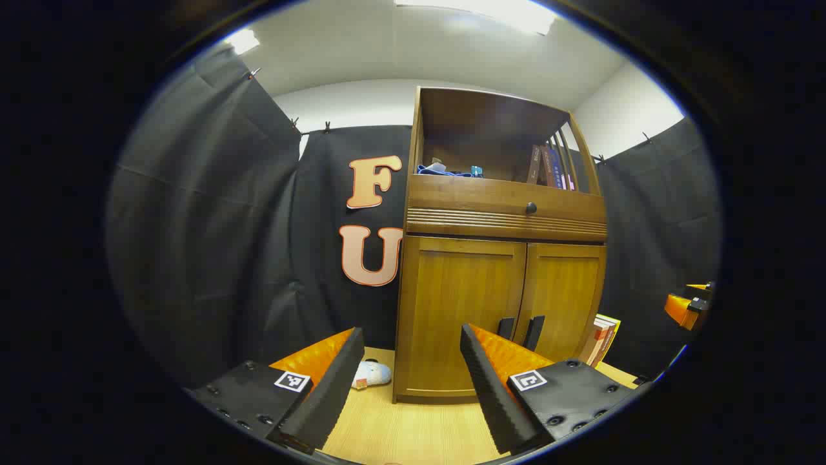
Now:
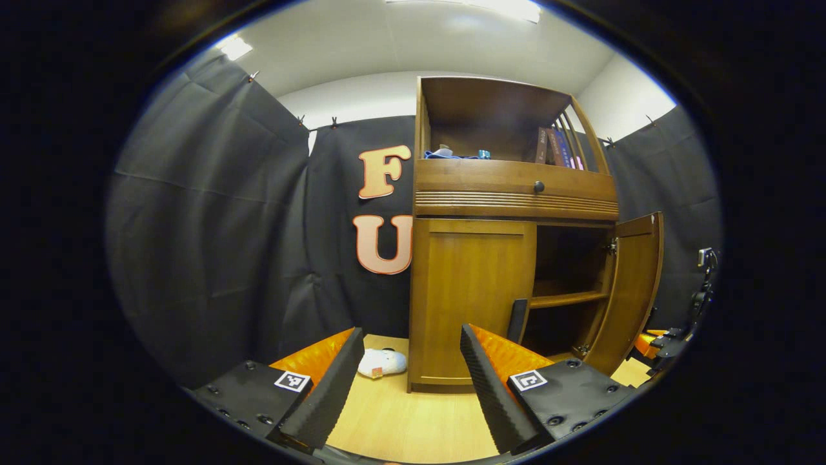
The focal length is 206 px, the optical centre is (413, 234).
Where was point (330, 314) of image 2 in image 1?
[312, 323]
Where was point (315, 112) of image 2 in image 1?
[309, 115]
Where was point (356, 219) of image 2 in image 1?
[342, 229]
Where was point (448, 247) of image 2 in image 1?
[438, 265]
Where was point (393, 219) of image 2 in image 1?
[380, 231]
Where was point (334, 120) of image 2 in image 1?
[327, 125]
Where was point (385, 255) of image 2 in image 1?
[370, 267]
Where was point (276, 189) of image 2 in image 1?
[264, 193]
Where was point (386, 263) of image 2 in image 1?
[371, 274]
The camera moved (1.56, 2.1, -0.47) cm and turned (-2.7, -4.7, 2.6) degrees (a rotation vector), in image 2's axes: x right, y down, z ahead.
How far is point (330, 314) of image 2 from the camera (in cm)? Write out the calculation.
Same point in image 1: (312, 323)
Lens distortion: too large to triangulate
Estimated depth: about 98.1 cm
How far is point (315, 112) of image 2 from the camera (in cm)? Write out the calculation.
Same point in image 1: (309, 115)
Lens distortion: too large to triangulate
Estimated depth: about 122.7 cm
